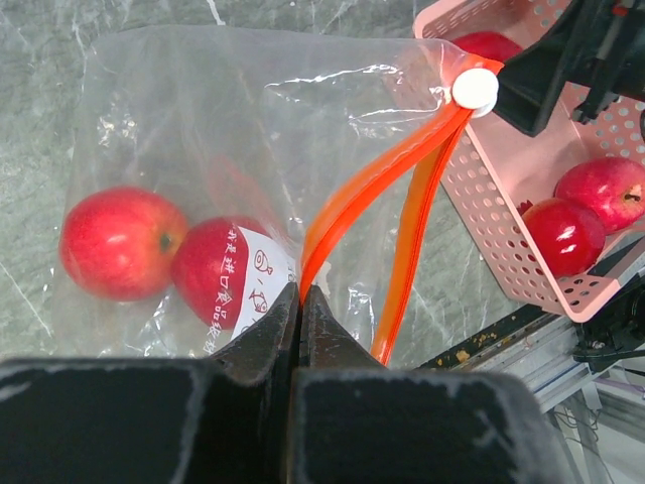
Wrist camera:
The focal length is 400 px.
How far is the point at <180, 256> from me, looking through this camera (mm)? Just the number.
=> 281
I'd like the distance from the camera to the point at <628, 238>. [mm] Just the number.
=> 477
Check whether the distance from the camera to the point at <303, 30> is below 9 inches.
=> no
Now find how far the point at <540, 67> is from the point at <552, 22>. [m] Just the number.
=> 0.174
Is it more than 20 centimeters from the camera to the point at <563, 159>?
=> yes
